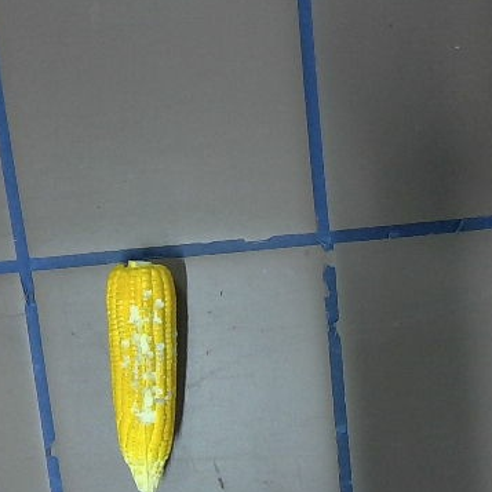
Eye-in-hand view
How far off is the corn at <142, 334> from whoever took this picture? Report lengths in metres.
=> Its depth is about 0.46 m.
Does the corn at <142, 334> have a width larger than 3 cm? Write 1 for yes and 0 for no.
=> 1
